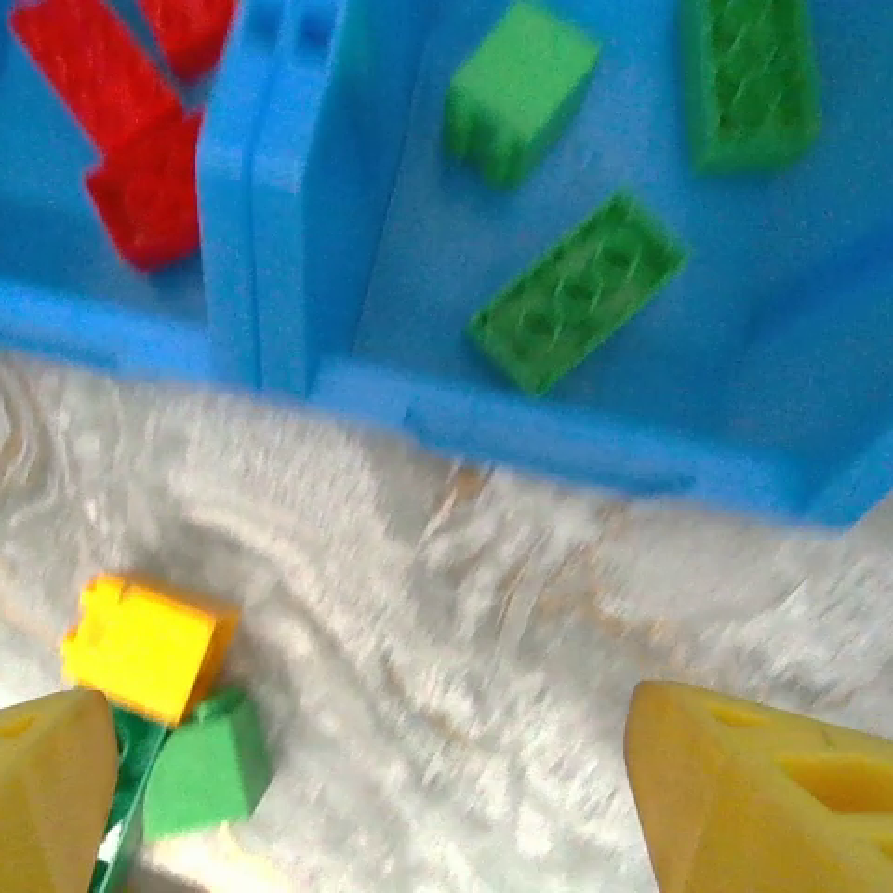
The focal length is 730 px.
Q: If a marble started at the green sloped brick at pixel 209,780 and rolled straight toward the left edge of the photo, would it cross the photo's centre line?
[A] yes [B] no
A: B
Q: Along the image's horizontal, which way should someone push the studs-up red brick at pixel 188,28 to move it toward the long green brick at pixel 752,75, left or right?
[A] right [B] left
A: A
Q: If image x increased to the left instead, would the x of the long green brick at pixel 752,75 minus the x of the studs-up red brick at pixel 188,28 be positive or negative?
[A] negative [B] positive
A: A
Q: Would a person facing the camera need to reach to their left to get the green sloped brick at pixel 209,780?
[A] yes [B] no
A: B
